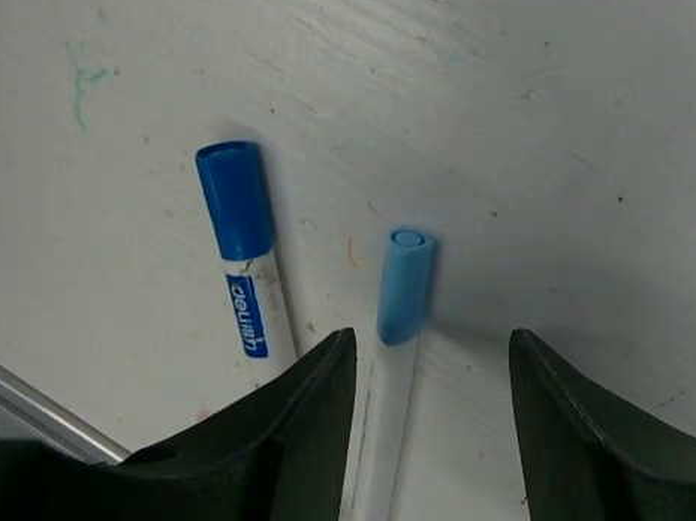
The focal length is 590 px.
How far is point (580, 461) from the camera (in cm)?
8.2
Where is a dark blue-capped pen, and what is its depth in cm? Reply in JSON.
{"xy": [249, 274], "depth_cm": 16.5}
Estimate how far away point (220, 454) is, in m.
0.075
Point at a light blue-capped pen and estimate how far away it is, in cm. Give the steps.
Position in the image: (385, 401)
Edges: (371, 386), (412, 392)
Apparent size = √((412 − 371)² + (392 − 386)²) = 41 px
Real size ≈ 1.2 cm
Distance from the camera = focal length × real size ÷ apparent size = 590 × 1.2 ÷ 41 = 17.3 cm
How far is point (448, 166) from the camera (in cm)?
14.7
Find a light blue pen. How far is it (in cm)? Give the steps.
Position in the image: (379, 431)
Edges: (369, 386), (412, 392)
Apparent size = √((412 − 369)² + (392 − 386)²) = 43 px
Real size ≈ 1.3 cm
Distance from the camera = focal length × real size ÷ apparent size = 590 × 1.3 ÷ 43 = 17.8 cm
